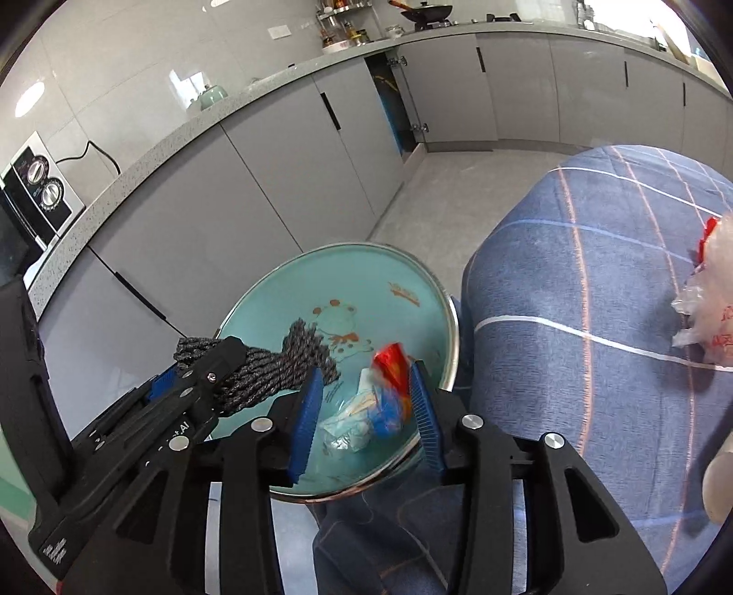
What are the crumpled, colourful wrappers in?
The crumpled wrappers are in the round teal container.
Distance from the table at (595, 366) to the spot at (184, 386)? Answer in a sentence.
A string stretched from the spot at (184, 386) to the table at (595, 366) would measure 19.4cm.
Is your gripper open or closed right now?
Your gripper is open, with its two blue-lined fingers apart.
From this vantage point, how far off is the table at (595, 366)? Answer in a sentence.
From where the picture was taken, the table at (595, 366) is about 10.0cm away.
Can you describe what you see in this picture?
Your gripper with blue-lined fingers is in front of a round teal container holding crumpled wrappers, in a kitchen with grey cabinets and a table covered by a blue plaid cloth.
